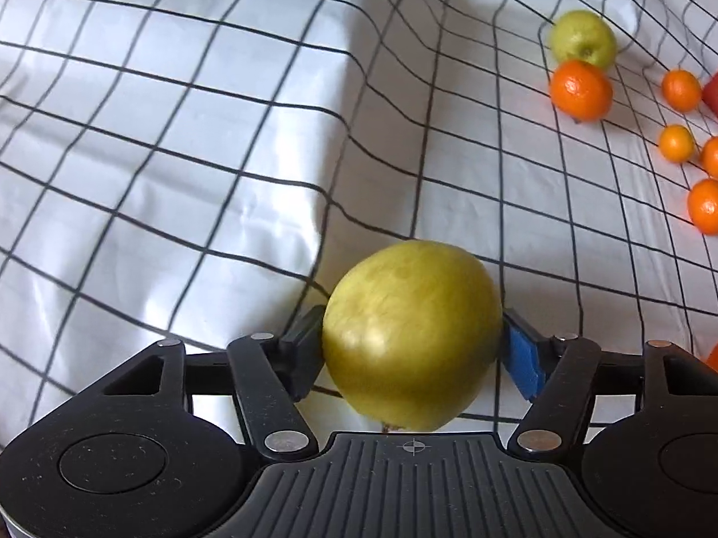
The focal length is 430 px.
Tell me the width of the yellow pear near (412, 322) in the real world.
I'd say 50 mm.

